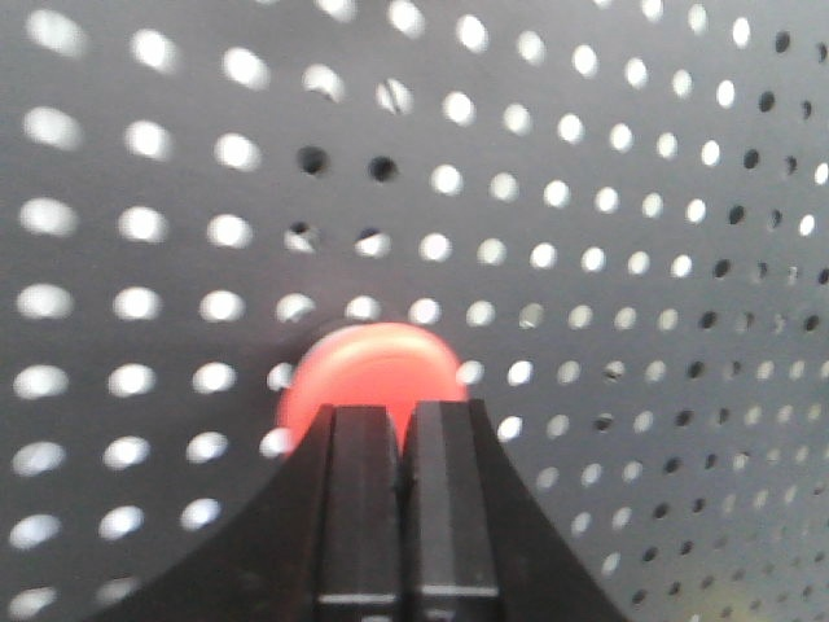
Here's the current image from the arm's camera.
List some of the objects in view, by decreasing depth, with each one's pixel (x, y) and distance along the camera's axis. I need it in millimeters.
1. black perforated metal panel: [613, 214], 169 mm
2. red round object: [395, 367], 132 mm

